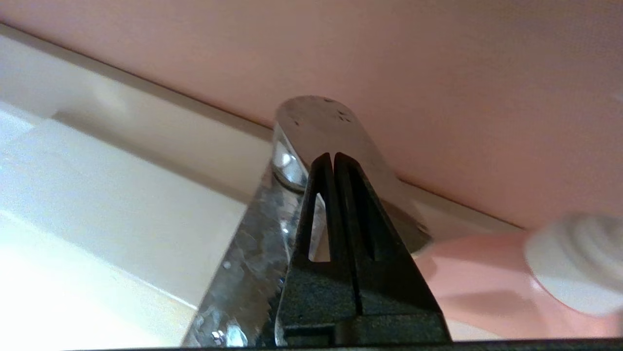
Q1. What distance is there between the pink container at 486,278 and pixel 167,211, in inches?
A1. 10.2

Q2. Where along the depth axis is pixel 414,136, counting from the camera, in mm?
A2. 199

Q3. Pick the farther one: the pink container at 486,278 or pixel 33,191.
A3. pixel 33,191

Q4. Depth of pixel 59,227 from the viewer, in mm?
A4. 266

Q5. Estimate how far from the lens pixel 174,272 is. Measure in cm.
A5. 25.3

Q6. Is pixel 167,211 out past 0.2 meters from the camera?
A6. yep

